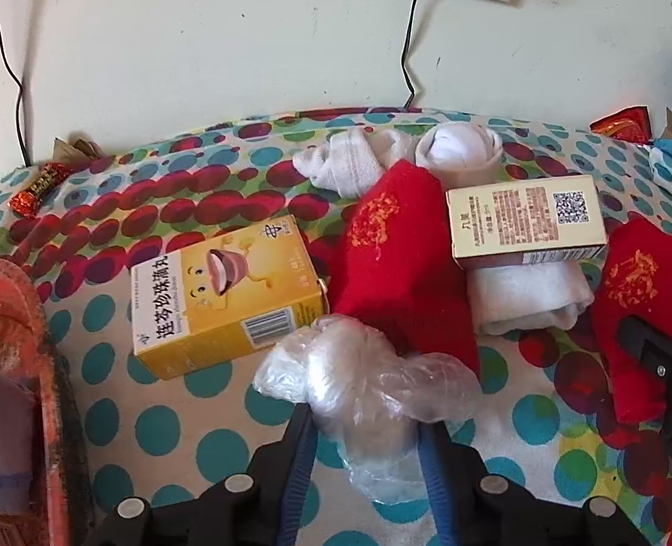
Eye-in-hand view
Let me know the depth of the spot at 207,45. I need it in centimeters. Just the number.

23.9

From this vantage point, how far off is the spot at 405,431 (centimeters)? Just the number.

10.1

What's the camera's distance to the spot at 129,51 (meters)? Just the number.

0.227

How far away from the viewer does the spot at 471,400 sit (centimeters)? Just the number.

10.9

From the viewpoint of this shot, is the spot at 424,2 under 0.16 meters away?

No

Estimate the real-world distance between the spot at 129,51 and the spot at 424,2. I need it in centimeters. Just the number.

23.5

